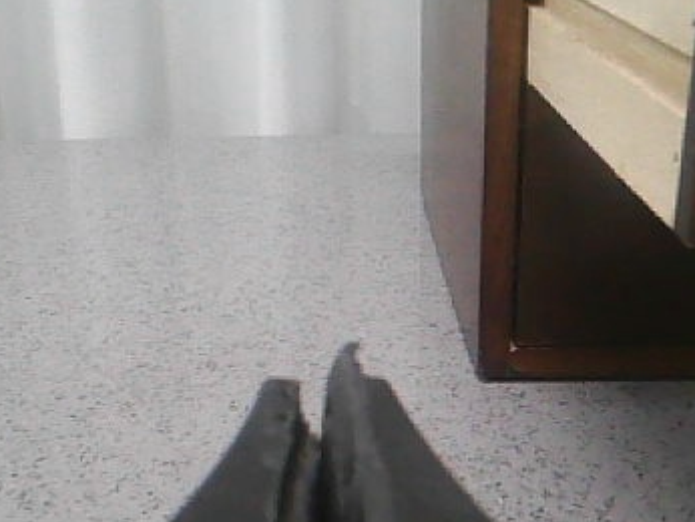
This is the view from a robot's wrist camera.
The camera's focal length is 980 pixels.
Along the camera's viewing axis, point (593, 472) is 31.9 cm out.
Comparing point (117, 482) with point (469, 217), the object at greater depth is point (469, 217).
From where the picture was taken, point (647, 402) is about 36.2 cm away.
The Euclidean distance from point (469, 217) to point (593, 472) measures 11.7 cm.
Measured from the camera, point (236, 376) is 38.8 cm away.
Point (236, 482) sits 9.5 cm from the camera.
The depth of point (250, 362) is 39.9 cm.
